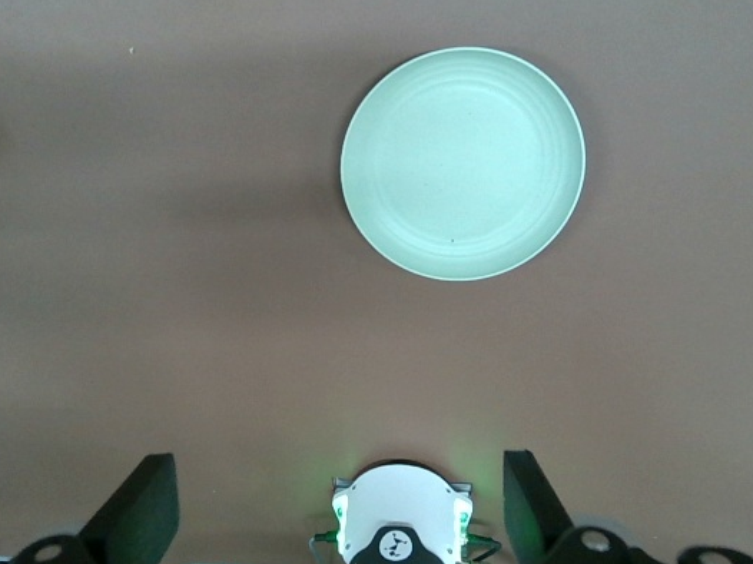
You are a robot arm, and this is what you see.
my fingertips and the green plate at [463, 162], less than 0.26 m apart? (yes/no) No
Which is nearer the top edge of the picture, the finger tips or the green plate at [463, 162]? The green plate at [463, 162]
